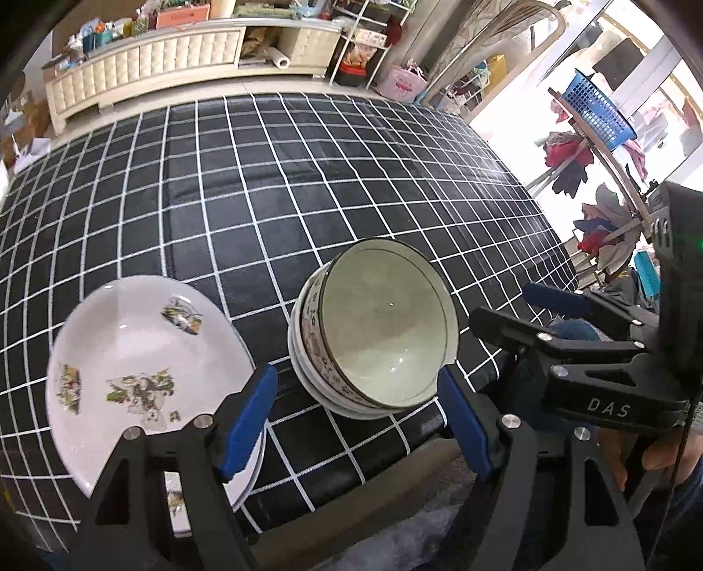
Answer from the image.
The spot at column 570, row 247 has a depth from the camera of 1236 millimeters.
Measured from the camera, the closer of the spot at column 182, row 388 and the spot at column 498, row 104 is the spot at column 182, row 388.
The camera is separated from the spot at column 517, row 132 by 1393 millimeters.
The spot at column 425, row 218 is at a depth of 360 millimeters.
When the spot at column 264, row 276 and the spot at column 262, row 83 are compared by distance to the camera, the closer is the spot at column 264, row 276.
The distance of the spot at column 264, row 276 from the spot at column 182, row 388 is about 126 millimeters.
